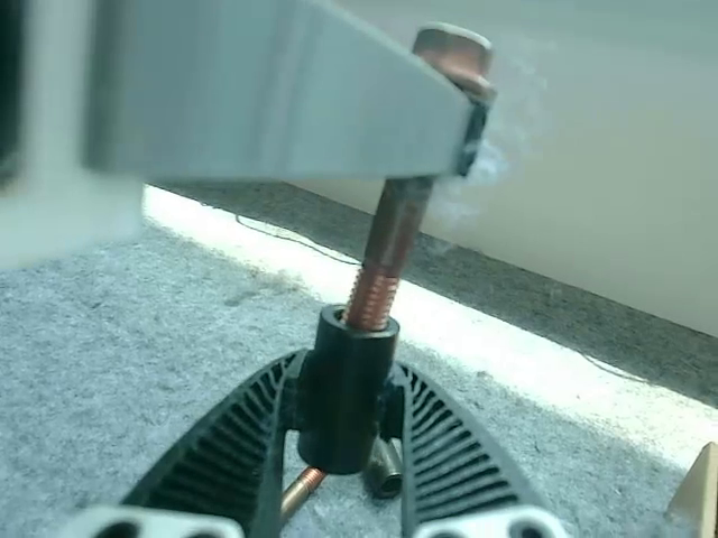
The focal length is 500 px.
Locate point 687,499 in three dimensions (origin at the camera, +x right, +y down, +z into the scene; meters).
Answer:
(0.144, 0.105, 0.231)

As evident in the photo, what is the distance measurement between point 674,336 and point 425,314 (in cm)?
20.5

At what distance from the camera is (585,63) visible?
1.319 ft

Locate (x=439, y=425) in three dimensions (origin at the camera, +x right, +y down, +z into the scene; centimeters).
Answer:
(1.3, 3.0, 9.7)

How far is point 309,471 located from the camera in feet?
0.831

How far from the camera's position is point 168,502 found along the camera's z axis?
0.076m

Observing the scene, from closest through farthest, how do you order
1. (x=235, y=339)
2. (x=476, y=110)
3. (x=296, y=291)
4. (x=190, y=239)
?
(x=476, y=110) < (x=235, y=339) < (x=296, y=291) < (x=190, y=239)

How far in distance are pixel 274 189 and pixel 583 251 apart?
13.48 inches

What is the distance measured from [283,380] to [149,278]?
12.99 inches

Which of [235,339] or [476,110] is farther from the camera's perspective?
[235,339]

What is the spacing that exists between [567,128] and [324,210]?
25.8 centimetres

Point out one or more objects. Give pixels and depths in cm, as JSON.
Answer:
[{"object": "sleeve", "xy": [342, 398], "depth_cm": 11.0}]

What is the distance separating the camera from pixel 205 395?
0.298 meters

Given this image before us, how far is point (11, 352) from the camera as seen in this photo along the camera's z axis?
1.020 ft

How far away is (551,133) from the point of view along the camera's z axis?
434 mm

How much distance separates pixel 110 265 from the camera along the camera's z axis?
411 mm

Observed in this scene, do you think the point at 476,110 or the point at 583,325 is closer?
the point at 476,110

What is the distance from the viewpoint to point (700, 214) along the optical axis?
0.396m
